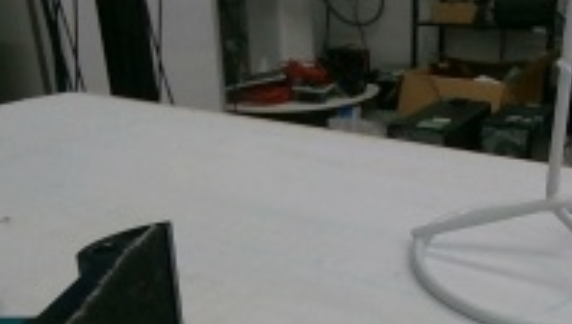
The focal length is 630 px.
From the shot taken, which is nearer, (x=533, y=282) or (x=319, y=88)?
(x=533, y=282)

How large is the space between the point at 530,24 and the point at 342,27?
1.19 meters

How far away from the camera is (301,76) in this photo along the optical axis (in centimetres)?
316.6

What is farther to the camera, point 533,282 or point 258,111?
point 258,111

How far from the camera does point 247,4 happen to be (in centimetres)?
332.3

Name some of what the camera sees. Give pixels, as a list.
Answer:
- white wire display stand (553, 267)

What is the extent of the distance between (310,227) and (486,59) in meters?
2.98

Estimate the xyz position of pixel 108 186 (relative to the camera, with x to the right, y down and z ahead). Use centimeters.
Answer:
(-11.2, 1.7, 42.0)

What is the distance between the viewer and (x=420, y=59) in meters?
3.46

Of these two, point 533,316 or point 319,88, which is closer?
point 533,316

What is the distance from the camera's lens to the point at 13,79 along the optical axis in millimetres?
2375

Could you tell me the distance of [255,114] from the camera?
3177 millimetres

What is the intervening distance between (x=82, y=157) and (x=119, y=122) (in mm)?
108

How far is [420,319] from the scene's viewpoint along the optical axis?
242 millimetres

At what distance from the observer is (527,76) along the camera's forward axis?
249.0cm

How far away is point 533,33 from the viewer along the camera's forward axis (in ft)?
9.53

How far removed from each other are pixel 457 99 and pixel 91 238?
1758 mm

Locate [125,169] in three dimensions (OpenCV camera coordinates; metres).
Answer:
(-0.109, 0.006, 0.455)
